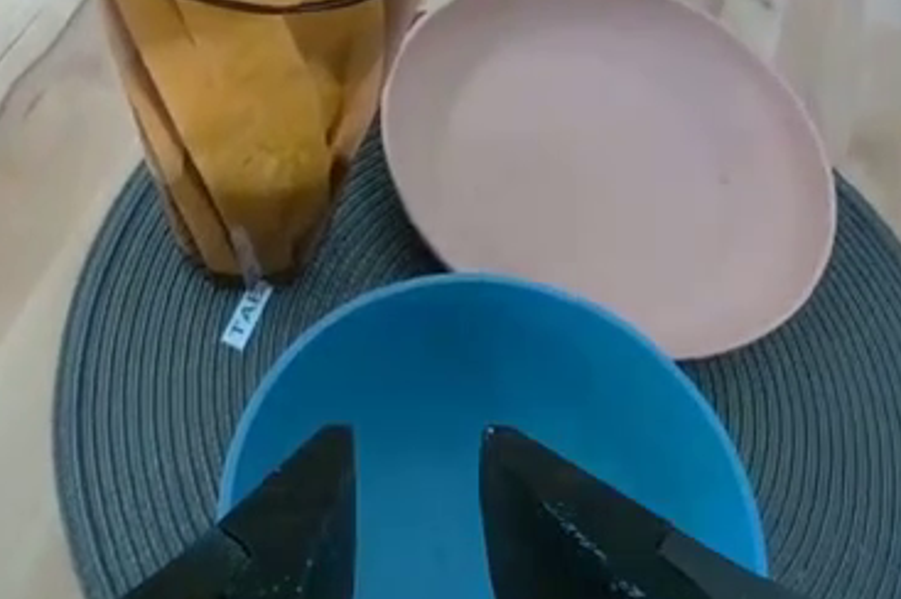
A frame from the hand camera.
[request] how far is the pink plate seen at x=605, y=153 away from the gripper tips
[reply] 28.7 cm.
[request] The gripper needs to line up with the small blue bowl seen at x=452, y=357; what side-to-side move does that take?
[reply] 2.3 cm to the right.
[request] Camera distance of the small blue bowl?
[reply] 25.9 cm.
